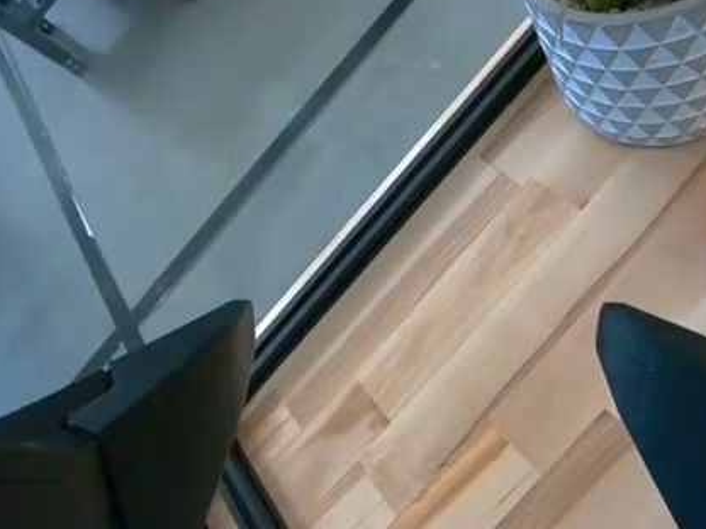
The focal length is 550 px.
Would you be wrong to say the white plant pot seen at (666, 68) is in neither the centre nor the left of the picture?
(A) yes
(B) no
B
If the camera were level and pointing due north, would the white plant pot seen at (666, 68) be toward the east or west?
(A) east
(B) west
A
